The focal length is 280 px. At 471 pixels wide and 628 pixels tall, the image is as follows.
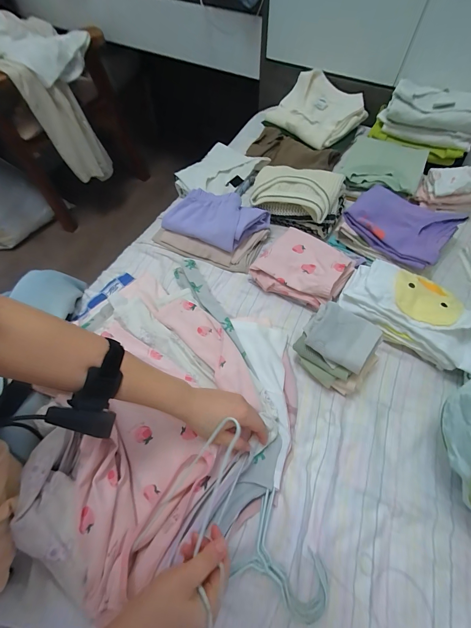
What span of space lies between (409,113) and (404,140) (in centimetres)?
5.9

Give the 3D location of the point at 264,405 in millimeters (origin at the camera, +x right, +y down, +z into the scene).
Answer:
(48, 149, 452)

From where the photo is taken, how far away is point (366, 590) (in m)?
0.368

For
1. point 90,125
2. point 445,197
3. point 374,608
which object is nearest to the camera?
point 374,608

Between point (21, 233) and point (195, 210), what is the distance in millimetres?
1190

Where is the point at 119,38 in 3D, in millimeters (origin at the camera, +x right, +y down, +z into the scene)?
(-443, -1051, 1065)

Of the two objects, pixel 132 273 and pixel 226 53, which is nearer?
pixel 132 273

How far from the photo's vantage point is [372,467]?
16.99 inches

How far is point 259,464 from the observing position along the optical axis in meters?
0.418

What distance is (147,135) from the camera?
4.871ft

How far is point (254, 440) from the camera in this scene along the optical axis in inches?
16.14

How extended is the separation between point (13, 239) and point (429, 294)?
66.09 inches

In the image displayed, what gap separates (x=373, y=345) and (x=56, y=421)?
435 mm

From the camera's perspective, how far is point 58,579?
13.29 inches

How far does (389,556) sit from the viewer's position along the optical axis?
1.267ft

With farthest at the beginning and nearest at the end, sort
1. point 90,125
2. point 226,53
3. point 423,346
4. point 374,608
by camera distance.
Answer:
point 90,125 → point 226,53 → point 423,346 → point 374,608

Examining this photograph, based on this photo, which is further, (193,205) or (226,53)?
(226,53)

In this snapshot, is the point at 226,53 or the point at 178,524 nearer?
the point at 178,524

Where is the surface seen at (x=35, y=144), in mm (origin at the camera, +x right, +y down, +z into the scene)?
(-788, -670, 1099)

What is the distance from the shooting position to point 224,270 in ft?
2.109

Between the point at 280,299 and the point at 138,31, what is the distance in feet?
3.802

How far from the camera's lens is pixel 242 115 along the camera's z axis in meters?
1.079

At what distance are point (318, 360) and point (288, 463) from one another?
0.556 feet
